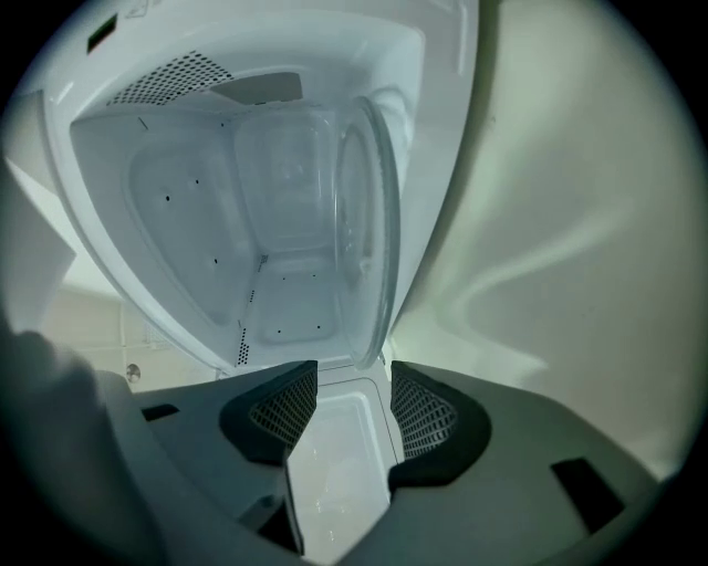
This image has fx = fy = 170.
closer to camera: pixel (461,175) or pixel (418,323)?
pixel (461,175)
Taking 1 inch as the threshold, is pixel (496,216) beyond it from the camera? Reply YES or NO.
YES.
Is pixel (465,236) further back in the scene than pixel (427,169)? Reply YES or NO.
YES.
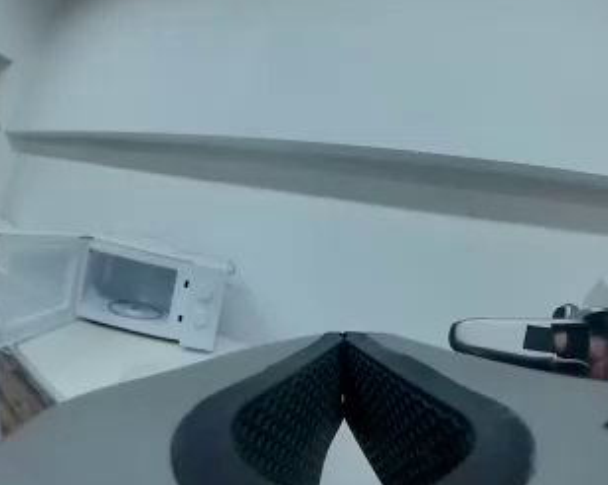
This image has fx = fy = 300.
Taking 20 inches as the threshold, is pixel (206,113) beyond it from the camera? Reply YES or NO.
YES.
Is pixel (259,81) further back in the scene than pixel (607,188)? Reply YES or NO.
YES.
